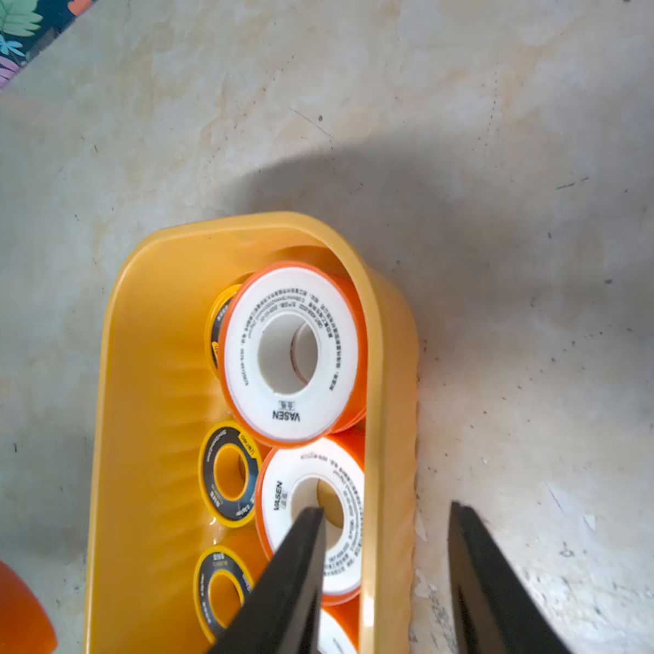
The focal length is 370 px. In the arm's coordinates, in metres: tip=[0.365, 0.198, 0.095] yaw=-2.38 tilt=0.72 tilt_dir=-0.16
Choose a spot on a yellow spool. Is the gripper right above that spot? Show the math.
Yellow spool: pixel (230, 566)
Where the gripper would land: (460, 453)
Gap right in the picture ≈ -0.122 m
Gap up in the picture ≈ -0.067 m
Picture right, in the arm's axes = (cos(yaw), sin(yaw)) = (cos(-2.38), sin(-2.38)) = (-0.724, -0.690)
Picture up, in the arm's axes = (-sin(yaw), cos(yaw)) = (0.690, -0.724)
Move = gap right × picture right + gap up × picture up = -0.122 × (-0.724, -0.690) + (-0.067) × (0.690, -0.724) = (0.042, 0.133) m
New position = tip + move = (0.365, 0.198) + (0.042, 0.133) = (0.407, 0.331) m
Length of the move = √(0.042² + 0.133²) = 0.139 m
Lined up (within 0.02 m)? 0.139 ≥ 0.02, so no
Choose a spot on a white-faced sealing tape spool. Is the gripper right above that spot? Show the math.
White-faced sealing tape spool: pixel (295, 330)
Where the gripper would land: (460, 453)
Gap right in the picture ≈ -0.059 m
Gap up in the picture ≈ 0.052 m
Picture right, in the arm's axes = (cos(yaw), sin(yaw)) = (cos(-2.38), sin(-2.38)) = (-0.724, -0.690)
Picture up, in the arm's axes = (-sin(yaw), cos(yaw)) = (0.690, -0.724)
Move = gap right × picture right + gap up × picture up = -0.059 × (-0.724, -0.690) + 0.052 × (0.690, -0.724) = (0.079, 0.003) m
New position = tip + move = (0.365, 0.198) + (0.079, 0.003) = (0.444, 0.201) m
Length of the move = √(0.079² + 0.003²) = 0.079 m
Lined up (within 0.02 m)? 0.079 ≥ 0.02, so no
